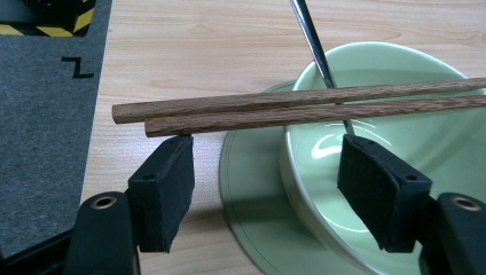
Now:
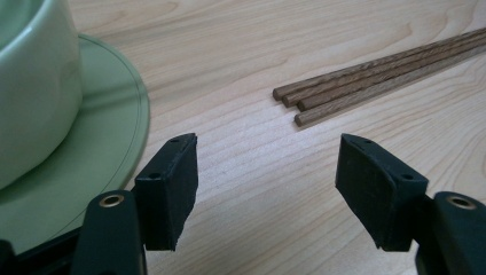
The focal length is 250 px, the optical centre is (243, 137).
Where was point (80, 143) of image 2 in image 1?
hidden
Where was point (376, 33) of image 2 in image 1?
out of view
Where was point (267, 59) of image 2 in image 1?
out of view
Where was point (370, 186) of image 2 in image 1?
on the gripper
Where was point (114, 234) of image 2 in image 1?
on the gripper
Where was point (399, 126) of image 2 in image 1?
out of view
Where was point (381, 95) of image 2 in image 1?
out of view
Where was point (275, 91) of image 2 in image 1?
out of view
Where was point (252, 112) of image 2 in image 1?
out of view
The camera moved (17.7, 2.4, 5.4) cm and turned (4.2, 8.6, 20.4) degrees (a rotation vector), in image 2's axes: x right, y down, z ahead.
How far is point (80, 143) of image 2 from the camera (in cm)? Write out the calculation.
In image 1: hidden, so can't triangulate
Estimated depth ≈ 12.5 cm
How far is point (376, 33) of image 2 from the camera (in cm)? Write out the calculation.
In image 1: out of view, so can't triangulate
Estimated depth ≈ 21.0 cm
